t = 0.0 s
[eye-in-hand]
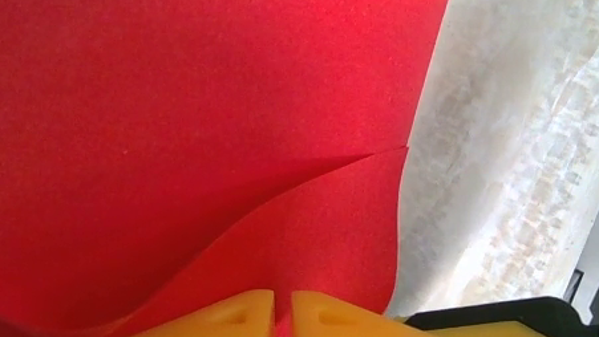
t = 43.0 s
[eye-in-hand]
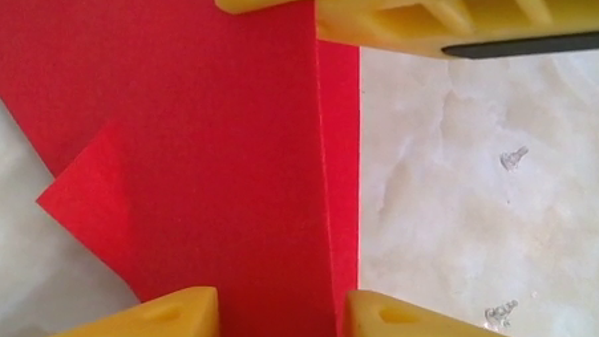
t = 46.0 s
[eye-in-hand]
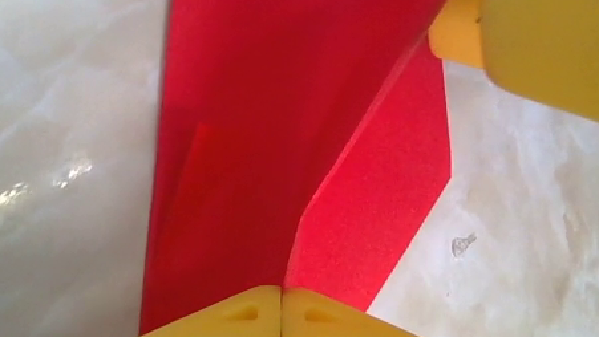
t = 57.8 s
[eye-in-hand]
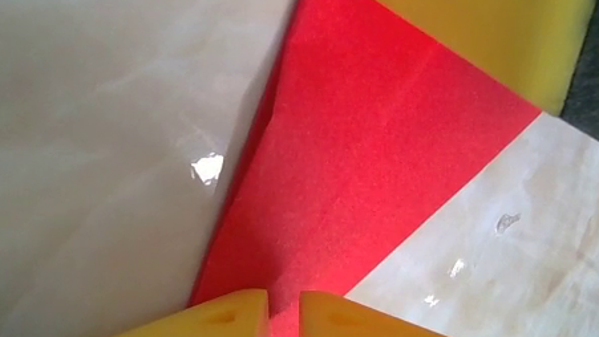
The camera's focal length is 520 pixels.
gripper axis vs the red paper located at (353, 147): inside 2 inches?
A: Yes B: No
A
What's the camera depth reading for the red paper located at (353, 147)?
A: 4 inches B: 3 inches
A
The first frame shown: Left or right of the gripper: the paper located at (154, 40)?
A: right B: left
B
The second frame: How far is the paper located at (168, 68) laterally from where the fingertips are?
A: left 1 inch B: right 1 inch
A
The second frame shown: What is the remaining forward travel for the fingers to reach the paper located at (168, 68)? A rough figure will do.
1 inch.
